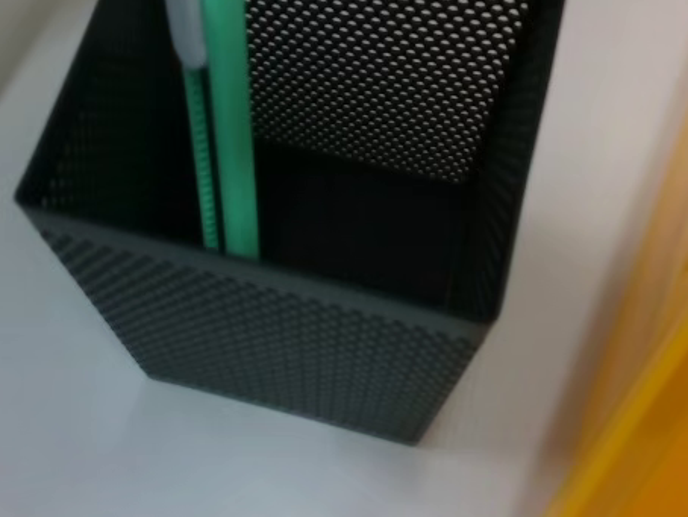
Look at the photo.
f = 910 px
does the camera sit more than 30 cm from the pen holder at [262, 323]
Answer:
Nope
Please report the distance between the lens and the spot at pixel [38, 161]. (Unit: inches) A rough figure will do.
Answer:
The camera is 5 in from the spot at pixel [38, 161].
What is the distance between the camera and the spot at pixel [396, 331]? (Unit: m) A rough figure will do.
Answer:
Depth: 0.14 m.
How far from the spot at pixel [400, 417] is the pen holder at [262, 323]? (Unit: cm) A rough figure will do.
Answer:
roughly 5 cm
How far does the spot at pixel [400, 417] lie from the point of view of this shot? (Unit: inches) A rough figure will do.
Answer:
I'd estimate 8 in.
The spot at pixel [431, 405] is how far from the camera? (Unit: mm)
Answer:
Approximately 181 mm.
